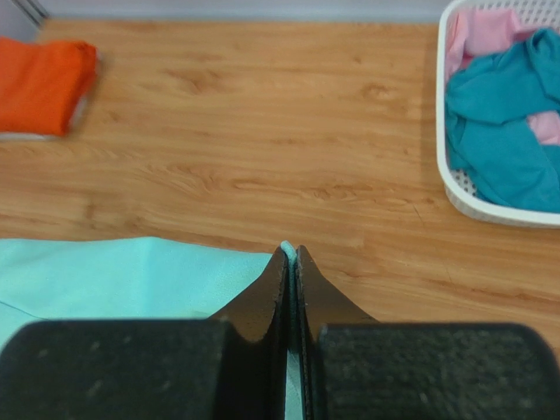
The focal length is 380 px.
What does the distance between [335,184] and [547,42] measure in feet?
1.163

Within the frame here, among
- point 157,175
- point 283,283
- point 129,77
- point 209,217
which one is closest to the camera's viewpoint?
point 283,283

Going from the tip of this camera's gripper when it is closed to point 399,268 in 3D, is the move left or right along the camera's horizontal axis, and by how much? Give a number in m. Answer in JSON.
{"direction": "right", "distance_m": 0.148}

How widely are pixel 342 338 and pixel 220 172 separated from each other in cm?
56.8

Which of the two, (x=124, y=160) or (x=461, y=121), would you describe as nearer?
(x=461, y=121)

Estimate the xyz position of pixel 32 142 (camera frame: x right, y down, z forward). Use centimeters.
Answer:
(-44.6, -12.2, 69.2)

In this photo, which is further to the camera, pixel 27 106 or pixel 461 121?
pixel 27 106

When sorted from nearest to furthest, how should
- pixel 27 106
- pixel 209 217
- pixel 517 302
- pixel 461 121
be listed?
pixel 517 302 → pixel 461 121 → pixel 209 217 → pixel 27 106

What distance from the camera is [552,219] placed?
37.5 cm

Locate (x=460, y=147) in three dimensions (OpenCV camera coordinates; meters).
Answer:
(0.234, -0.080, 0.474)

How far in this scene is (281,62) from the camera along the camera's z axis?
650 millimetres

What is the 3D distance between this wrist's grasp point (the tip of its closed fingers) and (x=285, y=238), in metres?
0.377

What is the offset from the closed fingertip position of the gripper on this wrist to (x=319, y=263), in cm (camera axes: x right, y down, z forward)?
(4.8, 5.5, 35.3)

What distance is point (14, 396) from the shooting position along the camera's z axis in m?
0.031

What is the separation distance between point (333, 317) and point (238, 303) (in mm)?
24

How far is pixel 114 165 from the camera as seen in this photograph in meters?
0.635

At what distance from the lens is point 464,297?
1.473ft

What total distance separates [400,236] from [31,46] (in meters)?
0.726

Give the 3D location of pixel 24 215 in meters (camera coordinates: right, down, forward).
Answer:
(-0.419, 0.009, 0.631)

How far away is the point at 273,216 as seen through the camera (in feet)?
1.778

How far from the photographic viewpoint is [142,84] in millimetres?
694

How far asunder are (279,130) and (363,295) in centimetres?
28.5

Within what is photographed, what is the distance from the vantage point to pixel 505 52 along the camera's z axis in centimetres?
52.2

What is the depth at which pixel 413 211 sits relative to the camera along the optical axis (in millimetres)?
503

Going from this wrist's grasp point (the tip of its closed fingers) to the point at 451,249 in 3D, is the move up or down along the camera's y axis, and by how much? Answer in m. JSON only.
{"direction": "down", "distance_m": 0.035}

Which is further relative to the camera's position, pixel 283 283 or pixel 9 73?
pixel 9 73

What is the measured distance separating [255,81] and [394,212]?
0.329 meters
